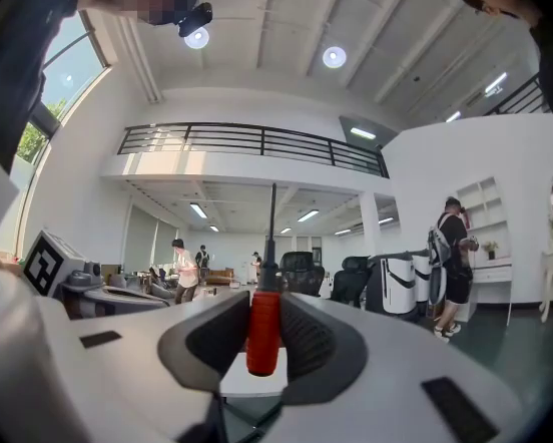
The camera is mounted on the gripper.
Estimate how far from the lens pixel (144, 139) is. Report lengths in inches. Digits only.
87.0
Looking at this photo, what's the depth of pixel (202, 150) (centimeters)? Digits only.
243.3
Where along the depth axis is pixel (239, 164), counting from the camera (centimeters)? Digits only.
238.6
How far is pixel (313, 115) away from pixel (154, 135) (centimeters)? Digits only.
389.8
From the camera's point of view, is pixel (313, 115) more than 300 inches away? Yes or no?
no
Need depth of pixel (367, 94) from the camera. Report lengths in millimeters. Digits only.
3780
